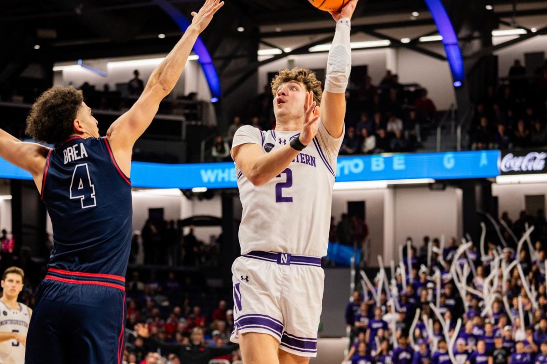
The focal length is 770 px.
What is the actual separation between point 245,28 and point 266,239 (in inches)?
1030

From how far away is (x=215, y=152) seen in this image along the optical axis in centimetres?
2558

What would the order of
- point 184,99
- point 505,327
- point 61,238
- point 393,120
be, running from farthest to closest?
point 184,99
point 393,120
point 505,327
point 61,238

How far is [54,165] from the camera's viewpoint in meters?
4.15

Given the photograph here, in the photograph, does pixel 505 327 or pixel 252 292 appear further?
pixel 505 327

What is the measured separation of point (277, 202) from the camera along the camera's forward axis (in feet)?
15.7

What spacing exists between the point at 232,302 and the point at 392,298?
712 centimetres

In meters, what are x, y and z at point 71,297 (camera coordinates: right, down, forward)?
(-1.02, 0.58, 3.88)

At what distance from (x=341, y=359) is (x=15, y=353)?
722 inches

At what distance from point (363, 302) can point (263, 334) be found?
15280 mm

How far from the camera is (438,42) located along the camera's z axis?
3128cm

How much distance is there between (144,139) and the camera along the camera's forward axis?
89.1 feet

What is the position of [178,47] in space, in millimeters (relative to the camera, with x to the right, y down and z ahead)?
(-545, -765, 4379)

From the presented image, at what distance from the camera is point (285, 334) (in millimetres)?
4699

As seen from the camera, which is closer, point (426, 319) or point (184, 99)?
point (426, 319)

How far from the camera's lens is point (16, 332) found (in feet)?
25.7

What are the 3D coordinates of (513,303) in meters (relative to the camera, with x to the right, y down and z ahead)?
(5.43, 2.74, 17.38)

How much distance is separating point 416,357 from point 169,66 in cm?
1362

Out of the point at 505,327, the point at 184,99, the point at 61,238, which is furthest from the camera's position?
the point at 184,99

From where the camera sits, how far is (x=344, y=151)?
24.2 m

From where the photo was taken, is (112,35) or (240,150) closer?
(240,150)

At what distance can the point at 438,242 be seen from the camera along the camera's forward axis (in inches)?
888

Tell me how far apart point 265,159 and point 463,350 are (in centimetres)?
1319
